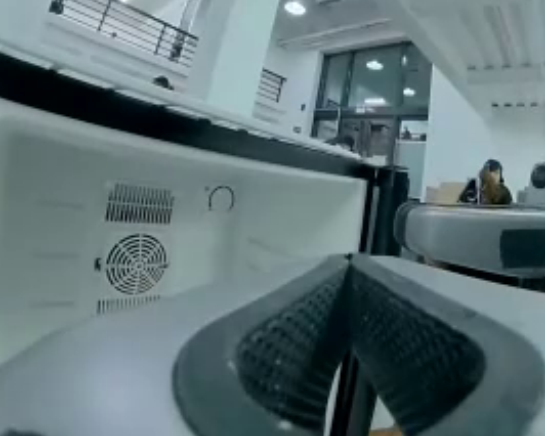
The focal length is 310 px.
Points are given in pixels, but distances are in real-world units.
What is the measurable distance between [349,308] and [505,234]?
0.091 meters

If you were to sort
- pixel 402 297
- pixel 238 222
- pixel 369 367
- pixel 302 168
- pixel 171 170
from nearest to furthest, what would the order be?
1. pixel 402 297
2. pixel 369 367
3. pixel 302 168
4. pixel 171 170
5. pixel 238 222

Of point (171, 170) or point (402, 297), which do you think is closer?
point (402, 297)

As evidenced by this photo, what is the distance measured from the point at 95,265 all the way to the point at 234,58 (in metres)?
0.957

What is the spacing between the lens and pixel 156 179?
0.421 meters

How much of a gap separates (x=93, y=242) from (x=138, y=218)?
0.210 feet

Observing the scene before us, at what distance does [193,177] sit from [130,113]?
27.6cm

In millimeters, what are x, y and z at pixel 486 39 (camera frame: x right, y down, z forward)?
(2246, -1756, 2360)

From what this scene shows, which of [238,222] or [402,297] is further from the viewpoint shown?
[238,222]

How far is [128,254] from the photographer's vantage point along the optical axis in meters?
0.418

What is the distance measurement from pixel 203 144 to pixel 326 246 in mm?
256

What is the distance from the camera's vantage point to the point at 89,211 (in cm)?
37.2

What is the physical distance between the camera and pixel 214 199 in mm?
493

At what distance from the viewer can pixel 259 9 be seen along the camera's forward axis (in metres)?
1.083

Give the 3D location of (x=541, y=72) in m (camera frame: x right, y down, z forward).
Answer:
(3.224, -1.525, 2.540)

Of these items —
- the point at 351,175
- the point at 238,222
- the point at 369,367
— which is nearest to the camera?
the point at 369,367

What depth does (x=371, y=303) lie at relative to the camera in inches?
4.06

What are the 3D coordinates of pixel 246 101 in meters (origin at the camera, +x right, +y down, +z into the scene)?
(-0.112, -0.447, 1.167)

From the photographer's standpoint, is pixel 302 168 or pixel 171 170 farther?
pixel 171 170

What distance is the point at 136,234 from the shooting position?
0.420 metres

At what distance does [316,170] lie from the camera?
324mm

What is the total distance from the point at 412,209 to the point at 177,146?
156 mm

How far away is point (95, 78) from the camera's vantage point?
164mm
